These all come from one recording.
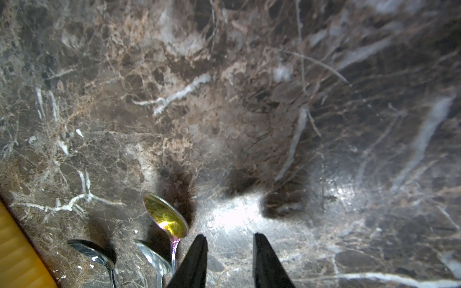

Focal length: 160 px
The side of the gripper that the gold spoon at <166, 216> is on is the left.
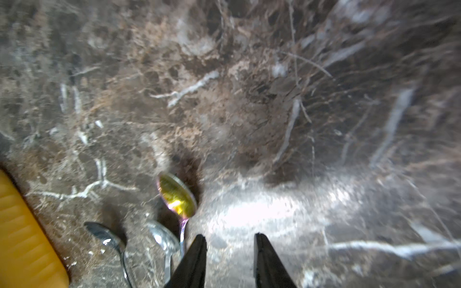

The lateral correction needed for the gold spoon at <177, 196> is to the left.
